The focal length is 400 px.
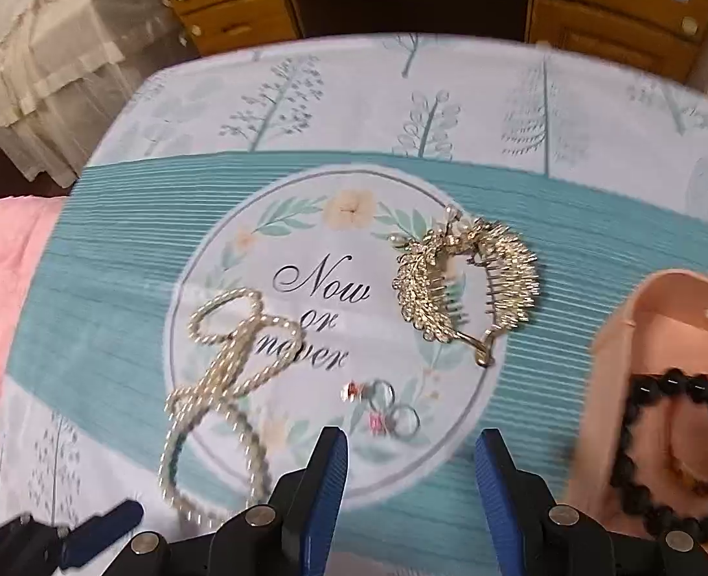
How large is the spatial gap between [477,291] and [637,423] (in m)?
0.108

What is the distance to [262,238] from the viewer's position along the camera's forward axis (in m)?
0.247

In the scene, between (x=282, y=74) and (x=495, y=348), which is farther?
(x=282, y=74)

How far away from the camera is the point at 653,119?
22.5 centimetres

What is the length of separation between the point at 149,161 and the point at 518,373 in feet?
1.143

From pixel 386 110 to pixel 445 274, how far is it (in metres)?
0.142

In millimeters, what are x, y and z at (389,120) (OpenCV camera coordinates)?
(22, -120, 267)

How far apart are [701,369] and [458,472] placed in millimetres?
146

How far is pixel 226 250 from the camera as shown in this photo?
25.1 cm

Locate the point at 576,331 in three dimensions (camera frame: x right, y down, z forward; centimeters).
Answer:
(11.3, 2.0, 17.9)

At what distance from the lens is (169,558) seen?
62 millimetres

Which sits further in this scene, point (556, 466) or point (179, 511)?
point (179, 511)

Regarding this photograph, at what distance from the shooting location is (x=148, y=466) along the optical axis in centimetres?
20.5

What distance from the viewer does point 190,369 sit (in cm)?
22.3

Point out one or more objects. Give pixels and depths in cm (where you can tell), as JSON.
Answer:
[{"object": "teal striped mat", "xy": [120, 261], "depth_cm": 27.9}, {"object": "black bead bracelet", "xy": [681, 455]}, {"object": "gold hair clip", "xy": [468, 281], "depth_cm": 20.4}]

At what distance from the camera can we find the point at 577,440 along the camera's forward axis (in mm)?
157

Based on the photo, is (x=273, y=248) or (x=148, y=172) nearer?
(x=273, y=248)

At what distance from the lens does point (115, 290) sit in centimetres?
26.8
